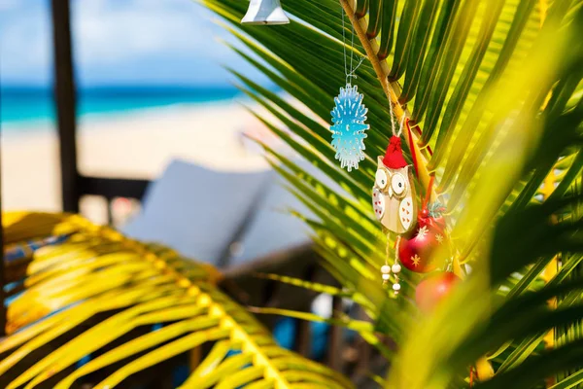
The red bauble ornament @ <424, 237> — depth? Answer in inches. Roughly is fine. Maybe 35 inches.
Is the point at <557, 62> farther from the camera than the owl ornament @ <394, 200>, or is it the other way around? Farther: the owl ornament @ <394, 200>
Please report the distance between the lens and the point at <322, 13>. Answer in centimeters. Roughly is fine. The camera is 95 centimeters from the point at <322, 13>.
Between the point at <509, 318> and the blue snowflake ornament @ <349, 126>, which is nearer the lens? The point at <509, 318> is nearer.
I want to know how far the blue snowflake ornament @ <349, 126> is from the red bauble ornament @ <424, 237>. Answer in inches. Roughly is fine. 6 inches
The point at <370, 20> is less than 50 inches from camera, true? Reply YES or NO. YES
